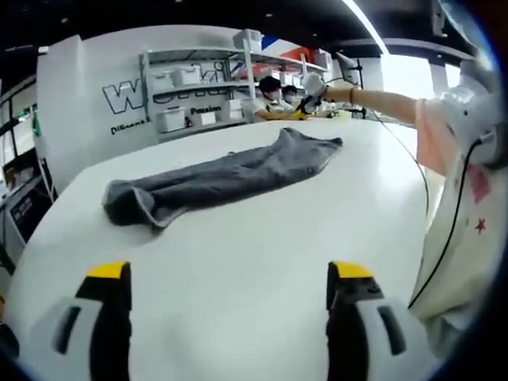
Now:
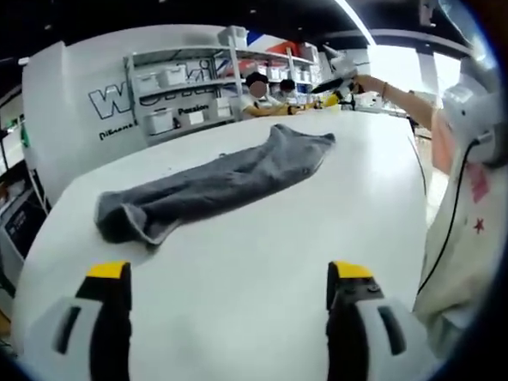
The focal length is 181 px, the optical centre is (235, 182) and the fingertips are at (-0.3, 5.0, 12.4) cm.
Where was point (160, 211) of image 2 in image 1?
[168, 197]
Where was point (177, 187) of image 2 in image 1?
[185, 178]
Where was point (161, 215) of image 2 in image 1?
[169, 201]
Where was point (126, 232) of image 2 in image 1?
[134, 214]
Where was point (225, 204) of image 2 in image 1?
[230, 195]
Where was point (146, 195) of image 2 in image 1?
[155, 183]
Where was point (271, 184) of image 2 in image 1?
[276, 180]
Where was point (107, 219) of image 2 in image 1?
[116, 202]
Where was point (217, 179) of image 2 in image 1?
[224, 172]
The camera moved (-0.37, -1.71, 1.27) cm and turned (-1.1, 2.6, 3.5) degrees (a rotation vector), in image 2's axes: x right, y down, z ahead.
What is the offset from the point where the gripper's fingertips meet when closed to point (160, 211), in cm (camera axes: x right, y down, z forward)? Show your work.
Same point in image 1: (168, 197)
Lens distortion: too large to triangulate
Depth ~ 25.2 cm
Right of the camera ~ -11.2 cm
Down from the camera ~ 4.4 cm
Offset = (right, down, depth) - fingertips = (-11.2, 4.4, 25.2) - (-0.3, 5.0, 12.4) = (-10.9, -0.6, 12.8) cm
If I closed now, would that point be between the fingertips? no
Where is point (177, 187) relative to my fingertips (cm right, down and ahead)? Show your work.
Same point in image 1: (185, 178)
Lens distortion: small
Without the rotation = (185, 178) rotated by (1.1, -2.6, -3.5) degrees = (176, 178)
Shift in y = 178 - 187 = -9 px, too small to triangulate
Depth ~ 32.0 cm
Right of the camera ~ -10.8 cm
Down from the camera ~ 1.0 cm
Offset = (right, down, depth) - fingertips = (-10.8, 1.0, 32.0) - (-0.3, 5.0, 12.4) = (-10.5, -4.0, 19.6) cm
If I closed now, would that point be between the fingertips? no
